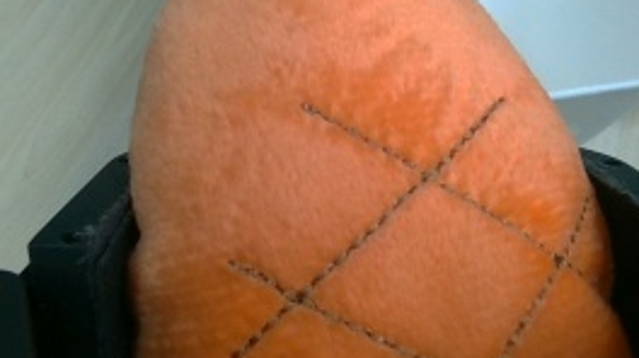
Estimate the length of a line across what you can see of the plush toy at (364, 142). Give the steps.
True span ≈ 6.4 cm
Opposite edges: (134, 142), (574, 142)
Span in the image = 574 - 134 = 440 px
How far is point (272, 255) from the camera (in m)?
0.06
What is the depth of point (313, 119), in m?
0.07
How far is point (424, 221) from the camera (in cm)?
6.6
